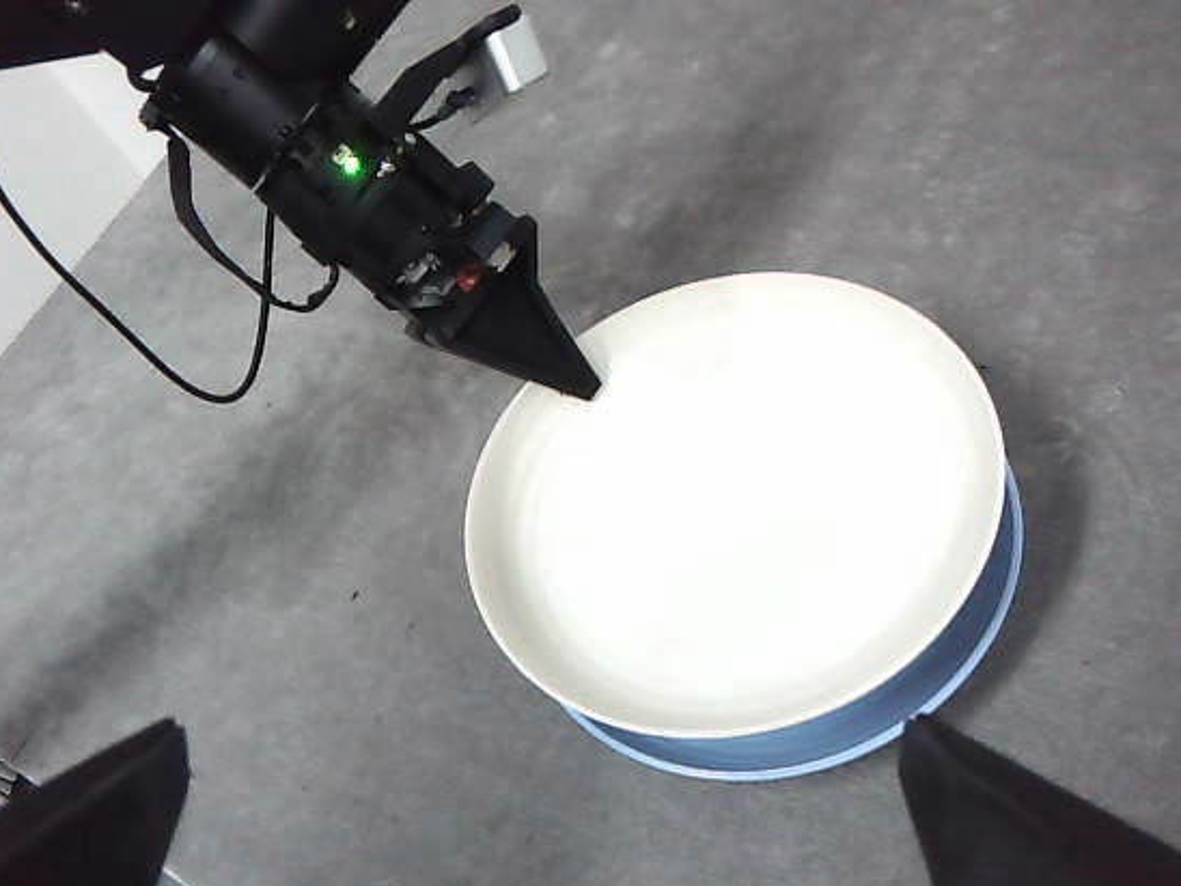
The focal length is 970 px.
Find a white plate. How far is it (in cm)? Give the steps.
Location: (714, 548)
Edges: (468, 505), (1001, 505)
Apparent span = 1001 - 468 = 533 px
Real span ≈ 20.3 cm
Distance = focal length × real span / apparent span = 970 × 20.3 / 533 = 36.9 cm
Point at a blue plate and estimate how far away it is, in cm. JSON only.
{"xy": [843, 734], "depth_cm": 33.3}
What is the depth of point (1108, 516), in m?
0.36
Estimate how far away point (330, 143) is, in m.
0.35
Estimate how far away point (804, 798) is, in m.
0.35
